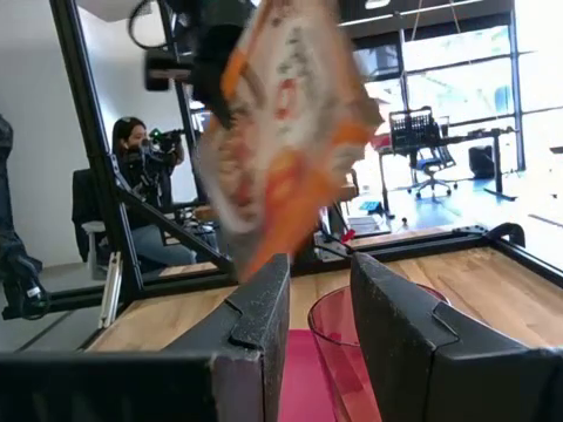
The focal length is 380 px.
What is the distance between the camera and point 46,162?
3.702 m

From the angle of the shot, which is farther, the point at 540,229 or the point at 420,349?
the point at 540,229

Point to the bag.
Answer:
(284, 140)

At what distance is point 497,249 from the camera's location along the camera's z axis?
0.714 meters

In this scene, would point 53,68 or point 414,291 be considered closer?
point 414,291

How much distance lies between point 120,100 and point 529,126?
415.4 cm

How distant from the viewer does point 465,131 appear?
409.4cm

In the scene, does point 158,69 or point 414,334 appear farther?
point 158,69

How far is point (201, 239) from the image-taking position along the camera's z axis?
766mm

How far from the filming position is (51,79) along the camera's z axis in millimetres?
3653

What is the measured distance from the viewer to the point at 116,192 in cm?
75.7

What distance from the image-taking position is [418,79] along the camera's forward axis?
419.6 centimetres

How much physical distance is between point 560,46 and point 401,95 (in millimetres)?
1611

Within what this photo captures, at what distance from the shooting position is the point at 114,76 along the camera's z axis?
3.429m

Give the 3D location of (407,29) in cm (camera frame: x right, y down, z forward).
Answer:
(138.9, -199.4, 414.5)

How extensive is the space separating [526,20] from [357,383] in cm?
489.5

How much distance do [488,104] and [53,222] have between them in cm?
466.4

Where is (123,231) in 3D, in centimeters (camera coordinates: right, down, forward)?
(-31.2, 4.1, 76.6)
